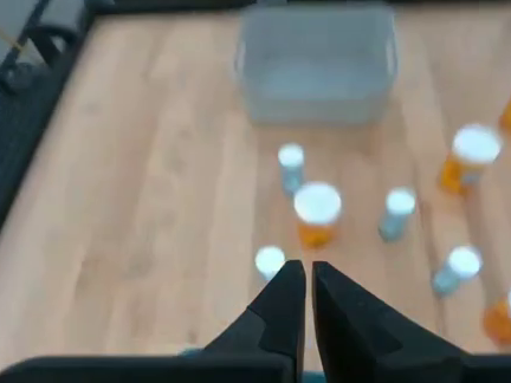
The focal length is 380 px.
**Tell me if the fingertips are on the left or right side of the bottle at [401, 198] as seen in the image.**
Left.

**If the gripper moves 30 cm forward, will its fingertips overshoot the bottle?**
Yes.

